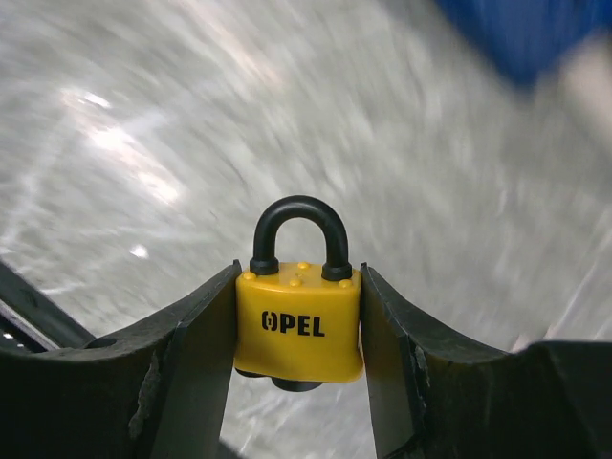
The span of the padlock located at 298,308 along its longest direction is 3 inches.
